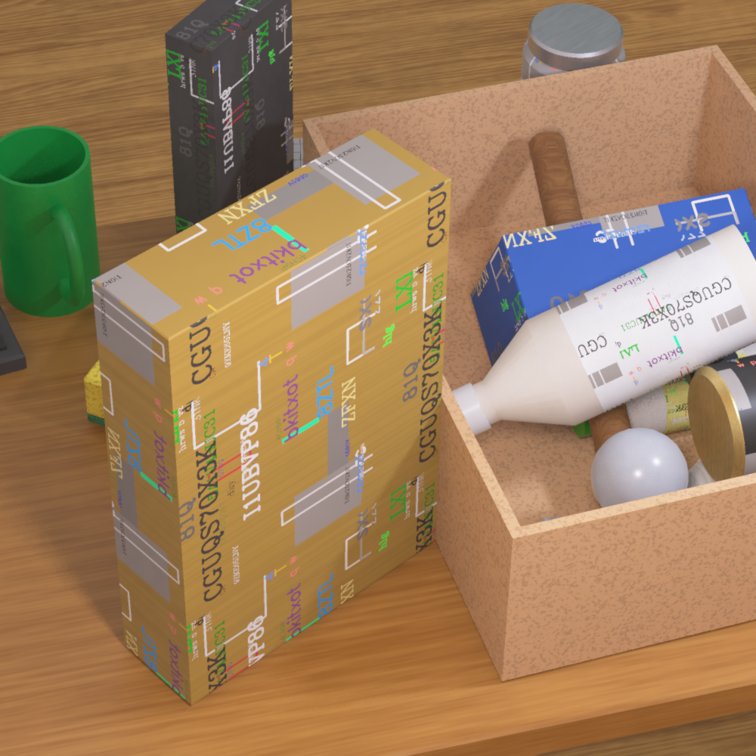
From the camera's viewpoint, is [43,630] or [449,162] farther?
[449,162]

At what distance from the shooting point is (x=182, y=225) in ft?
5.269

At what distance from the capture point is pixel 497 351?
4.980 ft

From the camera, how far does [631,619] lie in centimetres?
135.0

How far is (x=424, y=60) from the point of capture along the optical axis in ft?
9.772

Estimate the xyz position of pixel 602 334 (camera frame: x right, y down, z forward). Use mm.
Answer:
(130, -25, 1354)

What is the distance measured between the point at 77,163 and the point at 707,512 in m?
0.513

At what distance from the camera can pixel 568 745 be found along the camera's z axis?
53.10 inches

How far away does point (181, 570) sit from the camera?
125.7cm

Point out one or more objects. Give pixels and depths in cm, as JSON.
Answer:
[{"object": "ball", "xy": [637, 467], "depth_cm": 133.7}]

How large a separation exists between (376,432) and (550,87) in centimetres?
37.2

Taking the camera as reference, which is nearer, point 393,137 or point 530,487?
point 530,487

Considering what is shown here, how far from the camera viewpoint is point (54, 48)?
2988 millimetres

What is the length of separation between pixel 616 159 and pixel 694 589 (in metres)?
0.409

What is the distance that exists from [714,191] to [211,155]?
367 millimetres

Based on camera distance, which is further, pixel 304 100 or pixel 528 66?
pixel 304 100

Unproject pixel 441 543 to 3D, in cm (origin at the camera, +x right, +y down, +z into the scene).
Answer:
(3.8, 10.1, 142.0)

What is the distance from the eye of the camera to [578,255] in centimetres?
146.4
